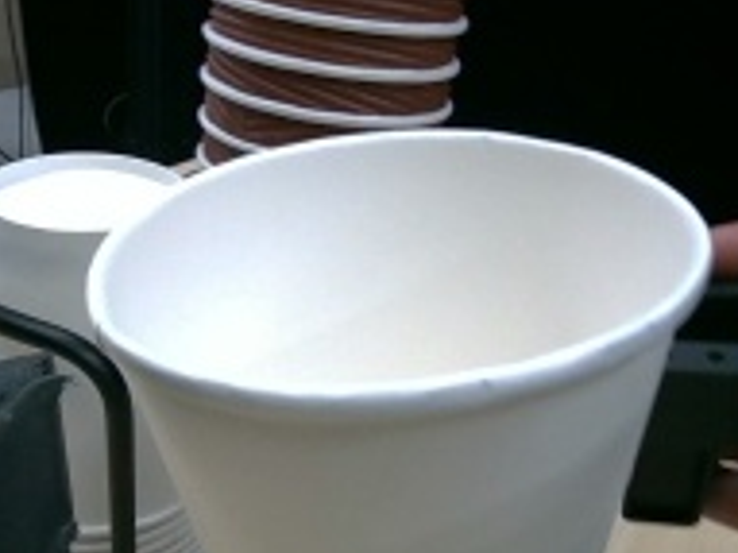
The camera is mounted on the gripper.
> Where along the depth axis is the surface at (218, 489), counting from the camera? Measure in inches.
3.4 inches
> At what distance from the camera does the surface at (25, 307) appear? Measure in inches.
8.2 inches
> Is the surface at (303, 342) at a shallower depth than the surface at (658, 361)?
no
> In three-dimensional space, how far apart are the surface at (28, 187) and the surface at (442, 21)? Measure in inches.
5.2 inches
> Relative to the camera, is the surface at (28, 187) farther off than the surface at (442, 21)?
no
